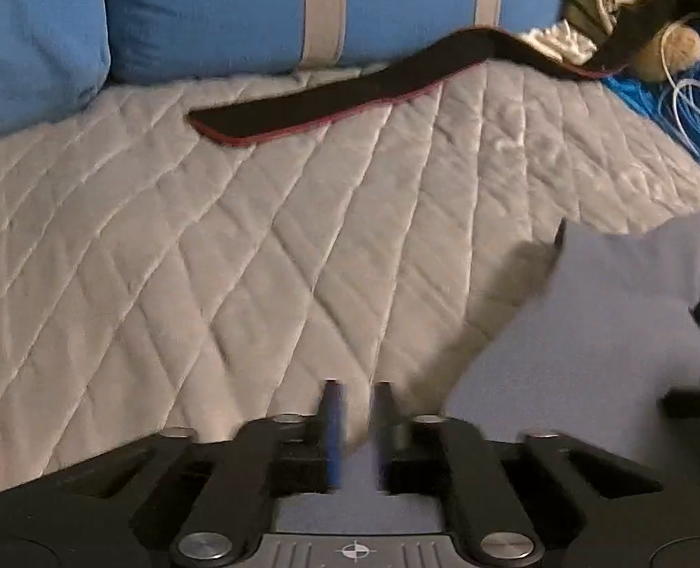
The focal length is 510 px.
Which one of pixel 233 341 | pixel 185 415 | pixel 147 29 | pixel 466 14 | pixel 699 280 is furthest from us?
pixel 466 14

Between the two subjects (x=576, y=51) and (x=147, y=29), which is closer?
(x=147, y=29)

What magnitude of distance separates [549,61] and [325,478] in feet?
1.961

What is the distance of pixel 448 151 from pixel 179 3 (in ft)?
0.872

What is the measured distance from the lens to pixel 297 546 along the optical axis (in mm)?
61

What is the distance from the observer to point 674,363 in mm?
261

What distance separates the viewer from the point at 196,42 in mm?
397

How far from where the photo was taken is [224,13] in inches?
15.44

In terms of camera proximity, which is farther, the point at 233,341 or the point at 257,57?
the point at 257,57

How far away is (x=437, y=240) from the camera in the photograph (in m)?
0.331

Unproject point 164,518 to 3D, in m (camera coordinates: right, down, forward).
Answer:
(-0.030, 0.037, 0.072)

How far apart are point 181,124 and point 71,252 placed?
156 mm

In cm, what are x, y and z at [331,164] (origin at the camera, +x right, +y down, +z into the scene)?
(-1.4, -9.0, 37.9)

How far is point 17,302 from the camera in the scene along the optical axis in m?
0.234

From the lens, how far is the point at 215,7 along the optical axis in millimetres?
386

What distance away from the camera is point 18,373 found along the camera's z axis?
207 mm

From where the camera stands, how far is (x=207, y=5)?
38.1 centimetres

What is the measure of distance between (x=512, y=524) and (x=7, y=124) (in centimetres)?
43.0

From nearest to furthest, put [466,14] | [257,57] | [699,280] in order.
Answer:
[699,280]
[257,57]
[466,14]

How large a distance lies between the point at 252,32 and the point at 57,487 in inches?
17.16

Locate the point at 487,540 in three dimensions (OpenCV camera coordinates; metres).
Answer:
(0.018, 0.035, 0.061)

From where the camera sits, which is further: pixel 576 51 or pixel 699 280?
pixel 576 51

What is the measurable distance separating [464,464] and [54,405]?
0.638 feet
